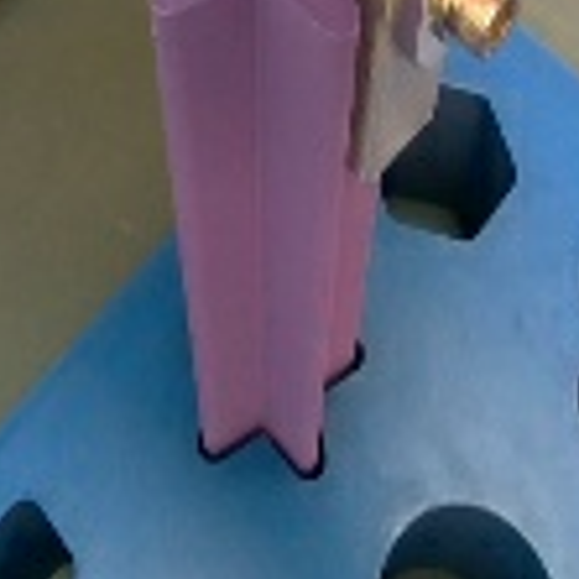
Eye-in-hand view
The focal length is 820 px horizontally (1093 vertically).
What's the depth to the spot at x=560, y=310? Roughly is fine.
Approximately 22 cm.
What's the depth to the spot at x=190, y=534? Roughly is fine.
Approximately 20 cm.
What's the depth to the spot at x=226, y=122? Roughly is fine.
Approximately 14 cm.
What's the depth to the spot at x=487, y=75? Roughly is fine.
Approximately 25 cm.
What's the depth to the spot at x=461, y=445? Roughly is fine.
Approximately 21 cm.
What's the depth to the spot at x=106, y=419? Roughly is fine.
Approximately 21 cm.
